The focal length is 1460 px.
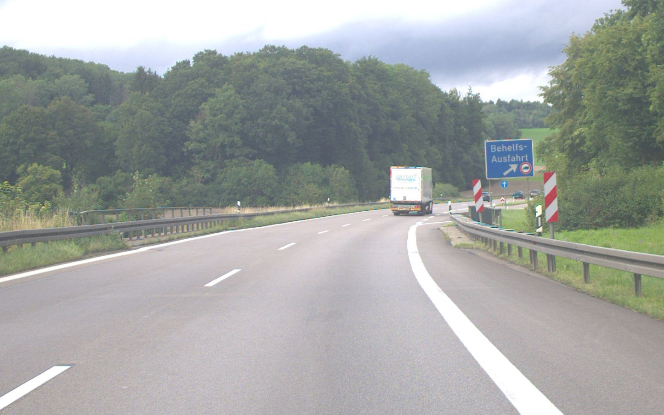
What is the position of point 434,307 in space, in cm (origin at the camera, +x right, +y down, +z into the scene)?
(145, 140, 2058)

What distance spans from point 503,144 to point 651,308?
57.2m

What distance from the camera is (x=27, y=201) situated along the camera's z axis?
134 feet

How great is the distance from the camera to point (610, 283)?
25035 millimetres

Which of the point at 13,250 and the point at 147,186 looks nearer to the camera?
the point at 13,250

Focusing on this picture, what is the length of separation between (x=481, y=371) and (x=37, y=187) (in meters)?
29.4

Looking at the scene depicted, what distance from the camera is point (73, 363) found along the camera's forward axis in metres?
13.2

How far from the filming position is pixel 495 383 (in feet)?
39.9

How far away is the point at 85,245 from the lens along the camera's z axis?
3503cm

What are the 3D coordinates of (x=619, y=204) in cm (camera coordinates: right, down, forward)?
(946, -12, 4806)

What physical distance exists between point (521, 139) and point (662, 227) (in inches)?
1282

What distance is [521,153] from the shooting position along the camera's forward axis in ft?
249

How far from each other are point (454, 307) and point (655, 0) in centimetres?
1493

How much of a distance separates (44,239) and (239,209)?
40.3 metres

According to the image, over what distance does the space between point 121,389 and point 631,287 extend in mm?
13258

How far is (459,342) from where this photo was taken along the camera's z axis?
51.2ft

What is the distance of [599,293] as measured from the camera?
921 inches

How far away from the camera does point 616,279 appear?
2643cm

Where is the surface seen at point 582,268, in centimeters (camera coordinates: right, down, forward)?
(519, 125, 3018)
